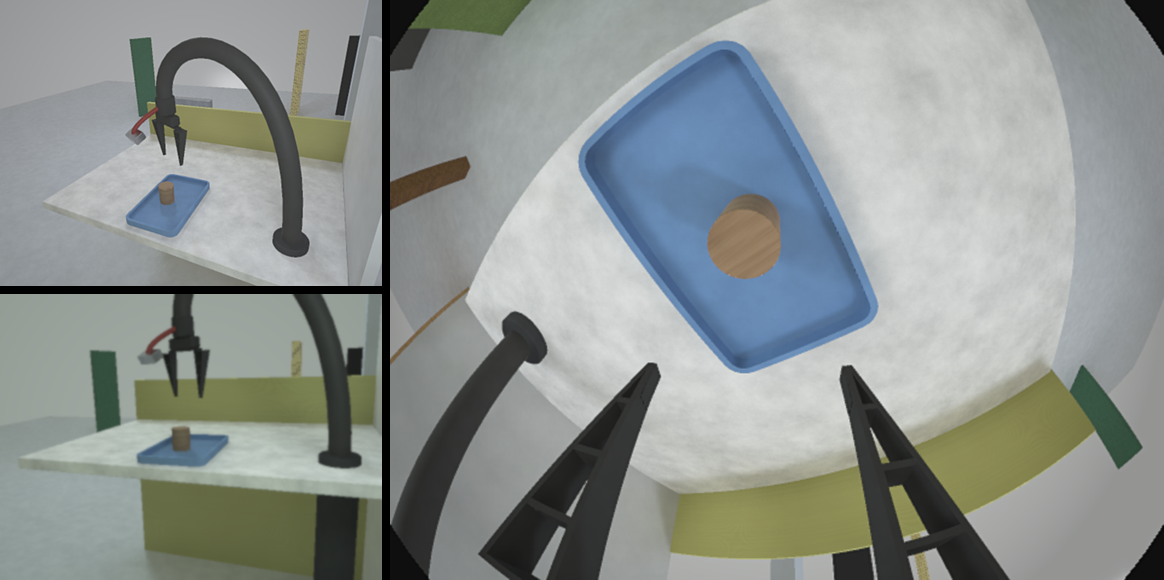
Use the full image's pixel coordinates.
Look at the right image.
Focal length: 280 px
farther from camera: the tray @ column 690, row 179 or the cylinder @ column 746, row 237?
That would be the tray.

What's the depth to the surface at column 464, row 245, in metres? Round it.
Approximately 0.85m.

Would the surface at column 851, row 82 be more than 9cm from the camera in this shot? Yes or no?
yes

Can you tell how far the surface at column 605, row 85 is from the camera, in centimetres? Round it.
Depth: 62cm.

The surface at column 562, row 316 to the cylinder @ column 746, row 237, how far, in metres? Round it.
Best guess: 0.29m.

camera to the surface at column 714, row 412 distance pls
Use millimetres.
That's 371mm.

